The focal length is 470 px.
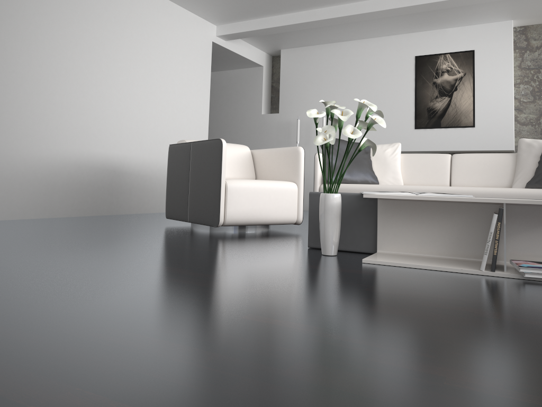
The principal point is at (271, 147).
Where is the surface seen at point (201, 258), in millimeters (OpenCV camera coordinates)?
(-314, 506, 2119)

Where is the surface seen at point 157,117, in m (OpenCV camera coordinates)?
(-1.29, -0.34, 5.34)

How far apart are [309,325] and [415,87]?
5636 mm

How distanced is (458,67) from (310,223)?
4.36 metres

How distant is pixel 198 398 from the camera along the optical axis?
737 millimetres

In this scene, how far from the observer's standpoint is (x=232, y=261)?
207 cm

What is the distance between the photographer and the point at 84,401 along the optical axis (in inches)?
28.1

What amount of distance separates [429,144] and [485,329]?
527 centimetres

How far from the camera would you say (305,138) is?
704 centimetres

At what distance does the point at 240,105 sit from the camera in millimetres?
7655

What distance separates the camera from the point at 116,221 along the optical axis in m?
3.95

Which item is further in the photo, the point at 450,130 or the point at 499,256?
the point at 450,130

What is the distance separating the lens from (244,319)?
3.88 ft

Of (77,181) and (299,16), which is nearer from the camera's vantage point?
(77,181)

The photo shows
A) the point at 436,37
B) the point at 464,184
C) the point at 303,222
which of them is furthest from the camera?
the point at 436,37

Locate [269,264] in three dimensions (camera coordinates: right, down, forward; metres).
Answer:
(-0.01, 0.51, 2.02)

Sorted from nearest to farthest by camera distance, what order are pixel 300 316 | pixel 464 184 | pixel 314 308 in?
pixel 300 316 → pixel 314 308 → pixel 464 184

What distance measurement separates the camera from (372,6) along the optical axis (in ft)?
17.5

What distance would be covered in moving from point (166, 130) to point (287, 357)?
475 centimetres

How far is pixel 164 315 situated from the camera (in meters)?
1.20

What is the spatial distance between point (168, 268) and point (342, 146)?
9.32ft

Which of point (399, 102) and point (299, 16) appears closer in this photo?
point (299, 16)

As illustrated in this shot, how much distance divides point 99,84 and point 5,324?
3.83m
